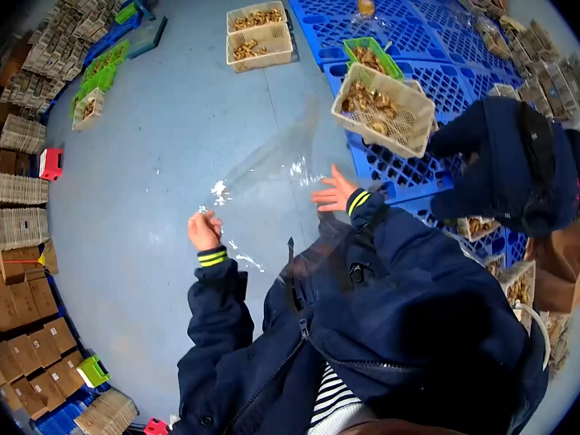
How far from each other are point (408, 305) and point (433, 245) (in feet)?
0.68

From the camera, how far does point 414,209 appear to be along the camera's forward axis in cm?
118.8

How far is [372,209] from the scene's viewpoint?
1.531 feet

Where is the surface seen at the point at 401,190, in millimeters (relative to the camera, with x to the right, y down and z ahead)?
(669, -162, 1212)

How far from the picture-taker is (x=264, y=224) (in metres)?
1.37

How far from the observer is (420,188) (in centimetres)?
117.2

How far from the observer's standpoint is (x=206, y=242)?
1.406 ft

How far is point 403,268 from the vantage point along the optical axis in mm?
375

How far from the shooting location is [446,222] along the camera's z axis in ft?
3.95

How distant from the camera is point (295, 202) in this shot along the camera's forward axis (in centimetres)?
133.6

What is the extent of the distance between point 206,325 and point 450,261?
44.6cm

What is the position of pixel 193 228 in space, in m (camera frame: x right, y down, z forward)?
(-0.203, 0.023, 0.442)

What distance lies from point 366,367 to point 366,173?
118.4 cm

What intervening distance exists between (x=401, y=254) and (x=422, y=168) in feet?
3.48

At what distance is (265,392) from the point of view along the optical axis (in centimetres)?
16.2

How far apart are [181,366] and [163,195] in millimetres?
1394

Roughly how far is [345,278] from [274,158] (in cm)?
108.1

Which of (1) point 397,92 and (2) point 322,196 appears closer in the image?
(2) point 322,196

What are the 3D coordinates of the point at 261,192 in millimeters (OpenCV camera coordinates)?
(-177, -155, 1394)
